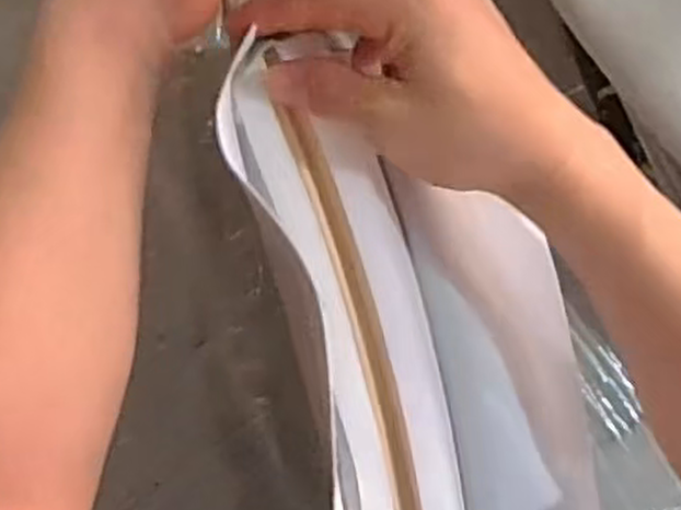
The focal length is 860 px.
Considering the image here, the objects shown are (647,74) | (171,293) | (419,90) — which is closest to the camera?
(419,90)

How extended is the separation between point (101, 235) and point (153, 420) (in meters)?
0.284

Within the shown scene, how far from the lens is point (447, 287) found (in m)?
0.452

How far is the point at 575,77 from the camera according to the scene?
596 mm

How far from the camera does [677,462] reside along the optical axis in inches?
15.92

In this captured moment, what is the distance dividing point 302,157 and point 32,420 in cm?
16.8

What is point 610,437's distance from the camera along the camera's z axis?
58.9 centimetres

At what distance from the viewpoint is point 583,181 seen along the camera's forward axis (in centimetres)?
35.6

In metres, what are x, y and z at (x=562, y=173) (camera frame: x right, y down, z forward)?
(0.092, -0.033, 0.356)

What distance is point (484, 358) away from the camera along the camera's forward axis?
45.6cm

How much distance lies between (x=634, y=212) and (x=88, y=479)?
262 mm

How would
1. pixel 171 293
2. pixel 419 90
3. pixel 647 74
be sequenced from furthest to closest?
pixel 171 293, pixel 647 74, pixel 419 90

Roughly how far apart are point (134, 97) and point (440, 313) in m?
0.186

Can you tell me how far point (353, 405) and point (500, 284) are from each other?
0.107 metres

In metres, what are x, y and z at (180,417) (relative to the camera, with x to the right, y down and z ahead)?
(-0.115, 0.119, 0.621)

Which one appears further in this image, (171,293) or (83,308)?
(171,293)

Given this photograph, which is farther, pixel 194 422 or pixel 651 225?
pixel 194 422

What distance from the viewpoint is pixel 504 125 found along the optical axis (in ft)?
1.163

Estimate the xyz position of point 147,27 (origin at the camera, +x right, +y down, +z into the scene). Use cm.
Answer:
(-8.0, -9.3, 37.3)

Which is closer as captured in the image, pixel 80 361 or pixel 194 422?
pixel 80 361

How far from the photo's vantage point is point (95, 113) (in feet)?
1.186

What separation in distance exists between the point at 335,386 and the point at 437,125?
0.441ft

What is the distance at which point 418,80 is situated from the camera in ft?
1.172
